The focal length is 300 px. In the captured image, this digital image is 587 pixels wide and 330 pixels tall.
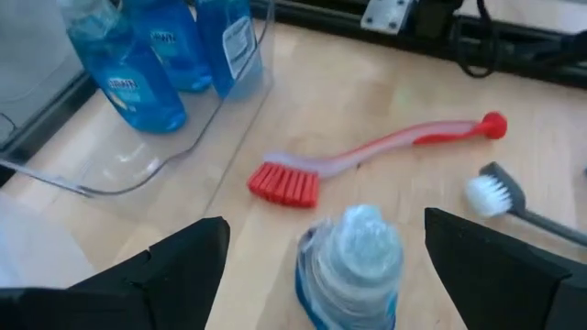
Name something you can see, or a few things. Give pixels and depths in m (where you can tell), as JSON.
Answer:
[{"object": "clear tub", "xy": [184, 156]}, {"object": "red brush", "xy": [367, 156], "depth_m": 0.299}, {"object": "lone blue-liquid bottle", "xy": [348, 267], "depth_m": 0.099}, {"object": "grey brush", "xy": [495, 194], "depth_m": 0.248}]

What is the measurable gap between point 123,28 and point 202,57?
97 mm

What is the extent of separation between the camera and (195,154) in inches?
12.51

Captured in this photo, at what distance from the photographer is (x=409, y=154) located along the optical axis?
0.307m

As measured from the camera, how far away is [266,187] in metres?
0.265

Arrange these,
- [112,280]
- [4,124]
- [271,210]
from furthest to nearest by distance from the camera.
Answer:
[4,124]
[271,210]
[112,280]

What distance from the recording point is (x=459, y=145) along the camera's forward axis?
0.309 metres

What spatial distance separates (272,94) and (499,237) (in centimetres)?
31.0

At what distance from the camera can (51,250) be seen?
26.9cm

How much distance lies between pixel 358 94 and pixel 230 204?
195 millimetres

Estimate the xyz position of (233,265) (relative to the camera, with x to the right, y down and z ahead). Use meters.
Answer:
(-0.054, 0.085, 0.258)

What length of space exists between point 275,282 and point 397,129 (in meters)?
0.204

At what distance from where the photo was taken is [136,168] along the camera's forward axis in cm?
31.1

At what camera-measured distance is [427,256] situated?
25.5 centimetres

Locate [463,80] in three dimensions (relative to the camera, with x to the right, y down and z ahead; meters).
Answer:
(0.204, -0.107, 0.358)

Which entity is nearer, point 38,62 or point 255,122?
point 255,122

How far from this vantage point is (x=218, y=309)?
9.46 inches

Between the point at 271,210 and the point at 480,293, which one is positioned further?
the point at 271,210
